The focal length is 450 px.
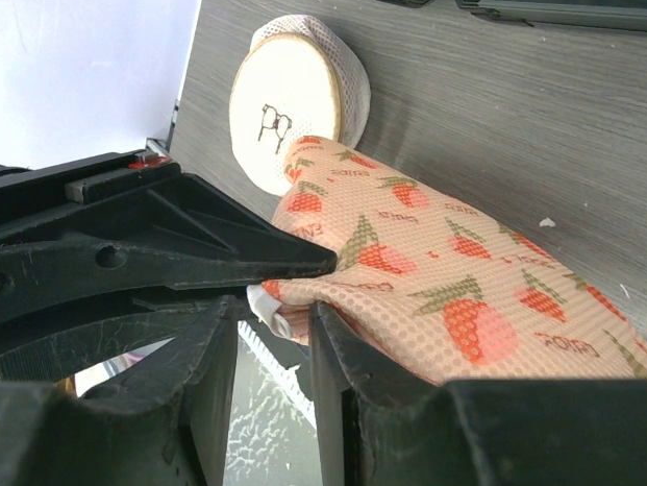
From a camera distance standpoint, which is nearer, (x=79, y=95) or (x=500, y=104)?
(x=500, y=104)

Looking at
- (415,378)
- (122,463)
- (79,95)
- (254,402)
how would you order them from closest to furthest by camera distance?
(122,463) < (415,378) < (254,402) < (79,95)

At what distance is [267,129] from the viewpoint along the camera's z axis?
46.0 cm

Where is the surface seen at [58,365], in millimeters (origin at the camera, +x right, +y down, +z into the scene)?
(-90, 42, 144)

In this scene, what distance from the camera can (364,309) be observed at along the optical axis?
0.148m

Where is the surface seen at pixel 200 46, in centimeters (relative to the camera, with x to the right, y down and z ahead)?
(-18.8, -29.9, 67.4)

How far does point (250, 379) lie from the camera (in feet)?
1.983

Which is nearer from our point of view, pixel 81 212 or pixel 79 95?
pixel 81 212

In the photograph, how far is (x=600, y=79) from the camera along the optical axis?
316 millimetres

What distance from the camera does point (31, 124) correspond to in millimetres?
677

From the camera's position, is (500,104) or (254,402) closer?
(500,104)

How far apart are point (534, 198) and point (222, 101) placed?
45.0cm

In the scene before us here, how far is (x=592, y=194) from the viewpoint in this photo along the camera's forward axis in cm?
32.2

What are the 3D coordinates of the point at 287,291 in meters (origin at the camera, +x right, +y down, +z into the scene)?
(-0.013, 0.017, 0.154)

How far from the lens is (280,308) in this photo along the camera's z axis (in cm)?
15.2

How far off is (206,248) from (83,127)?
706mm

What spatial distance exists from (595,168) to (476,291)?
8.08 inches

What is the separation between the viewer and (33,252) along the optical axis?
12.5cm

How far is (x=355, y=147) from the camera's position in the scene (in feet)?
1.528

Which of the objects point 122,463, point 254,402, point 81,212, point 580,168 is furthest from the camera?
point 254,402

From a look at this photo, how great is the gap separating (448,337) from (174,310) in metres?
0.094

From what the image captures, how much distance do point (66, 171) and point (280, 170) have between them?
0.994ft

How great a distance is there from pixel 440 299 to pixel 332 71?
29.2 centimetres
